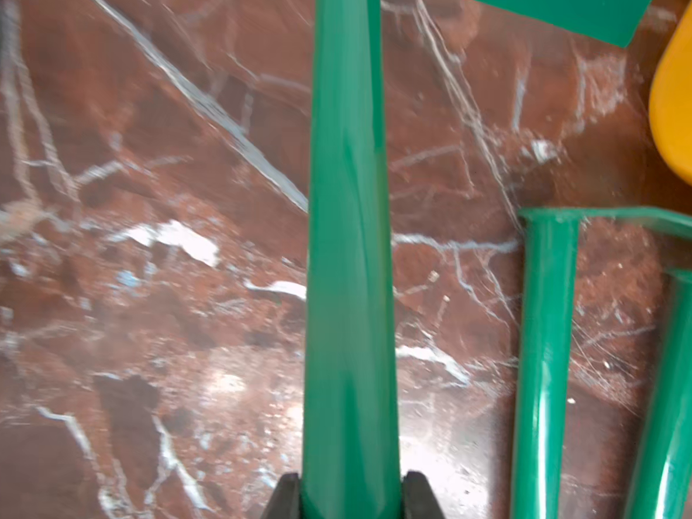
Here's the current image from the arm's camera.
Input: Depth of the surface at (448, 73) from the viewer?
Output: 19.4 cm
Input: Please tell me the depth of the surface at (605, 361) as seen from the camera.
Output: 20.6 cm
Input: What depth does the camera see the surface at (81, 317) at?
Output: 20.8 cm
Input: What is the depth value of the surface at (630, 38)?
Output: 19.0 cm
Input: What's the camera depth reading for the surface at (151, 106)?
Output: 19.8 cm
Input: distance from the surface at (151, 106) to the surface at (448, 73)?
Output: 14.6 cm
